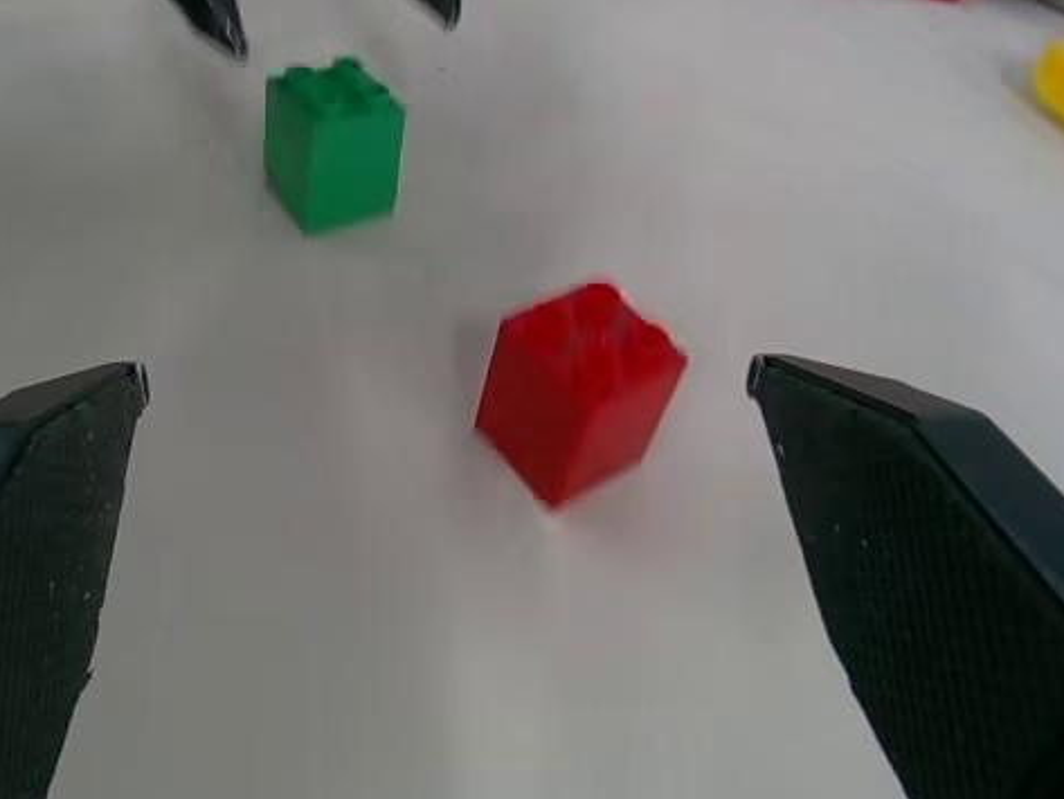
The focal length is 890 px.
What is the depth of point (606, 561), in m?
0.204
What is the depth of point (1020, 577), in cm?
6.2
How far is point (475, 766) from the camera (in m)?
0.165
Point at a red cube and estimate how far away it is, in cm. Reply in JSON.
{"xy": [579, 392], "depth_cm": 18.9}
